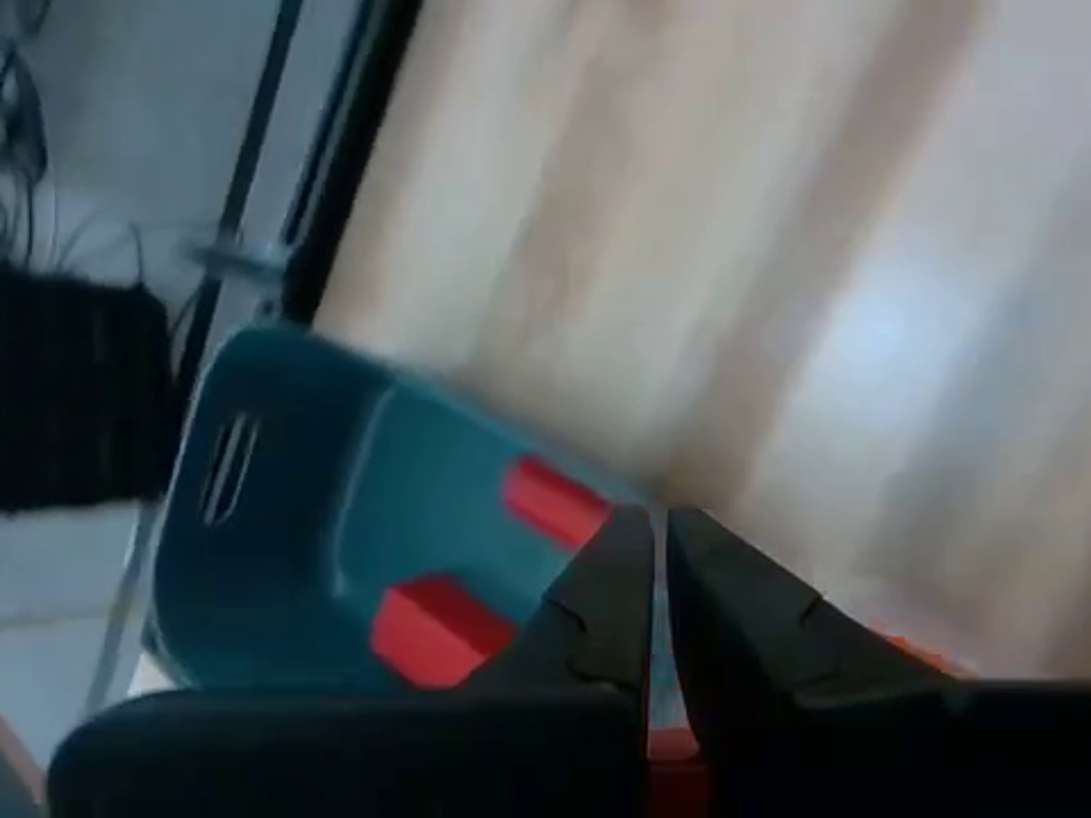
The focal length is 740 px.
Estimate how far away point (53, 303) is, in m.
1.586
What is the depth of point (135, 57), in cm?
188.2
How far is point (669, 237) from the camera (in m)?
0.272
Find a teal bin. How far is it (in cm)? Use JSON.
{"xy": [342, 469], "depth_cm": 34.0}
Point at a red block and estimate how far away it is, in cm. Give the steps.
Pixel: (437, 635)
Edges: (403, 676), (465, 594)
Apparent size = √((465 - 403)² + (676 - 594)²) = 103 px
Real size ≈ 3.9 cm
Depth = focal length · real size / apparent size = 740 · 3.9 / 103 = 28.0 cm
